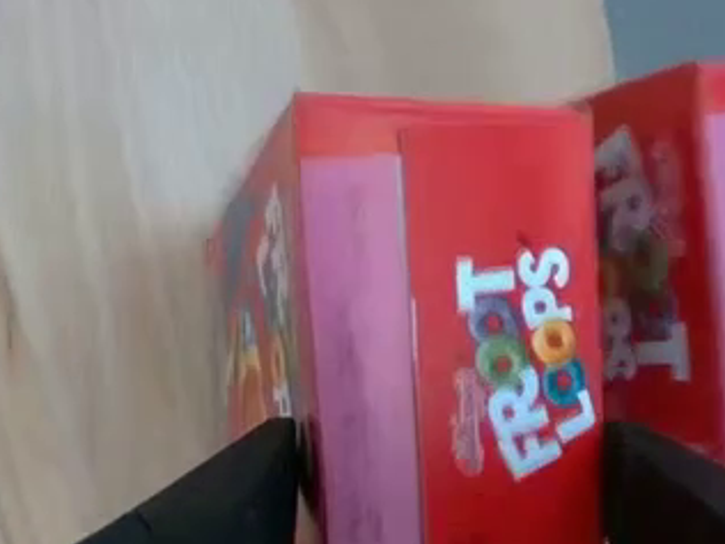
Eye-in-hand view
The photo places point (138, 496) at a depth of 7.8 inches.
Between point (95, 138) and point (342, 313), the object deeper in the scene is point (95, 138).
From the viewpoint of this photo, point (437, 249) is 3.7 inches away.
